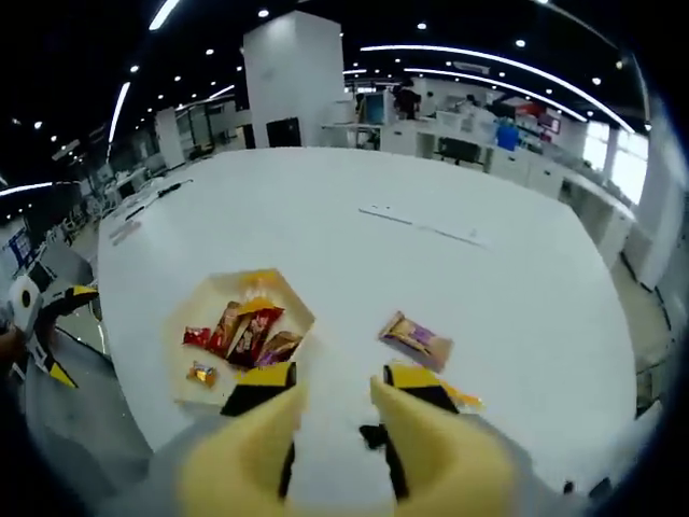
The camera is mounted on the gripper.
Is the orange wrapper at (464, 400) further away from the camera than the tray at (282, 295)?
no

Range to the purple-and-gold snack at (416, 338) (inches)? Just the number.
8.9

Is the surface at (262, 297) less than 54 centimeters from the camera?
yes

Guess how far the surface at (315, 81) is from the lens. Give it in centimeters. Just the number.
225.1

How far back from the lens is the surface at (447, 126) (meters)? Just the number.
1.707

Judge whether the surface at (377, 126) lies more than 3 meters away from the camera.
no

